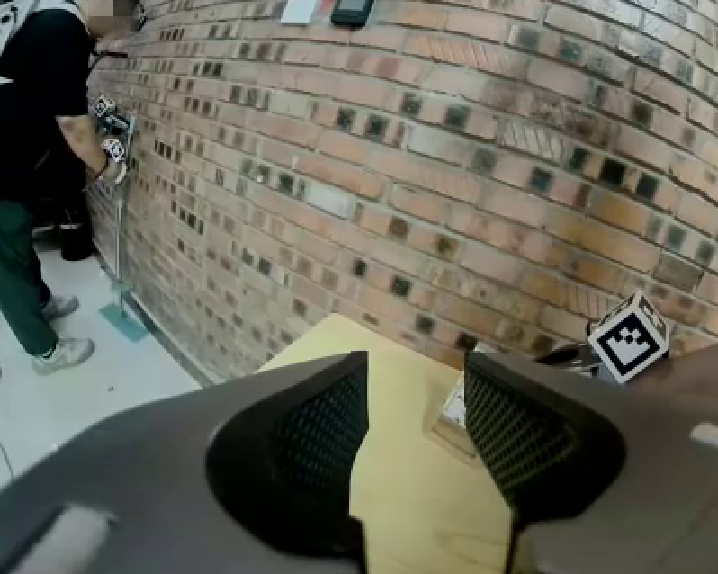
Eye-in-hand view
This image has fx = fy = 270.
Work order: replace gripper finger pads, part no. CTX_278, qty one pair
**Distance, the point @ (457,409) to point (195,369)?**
Approximately 47.8 inches

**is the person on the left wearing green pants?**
Yes, the person on the left has dark green pants on.

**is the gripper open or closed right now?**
The gripper is open, with a gap between its fingers.

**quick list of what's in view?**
Gripper fingers, brick wall, yellow tabletop, marker cubes, a person

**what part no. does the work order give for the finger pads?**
The work order gives part no. CTX_278 for the finger pads.

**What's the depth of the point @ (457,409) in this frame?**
Approximately 15.9 inches

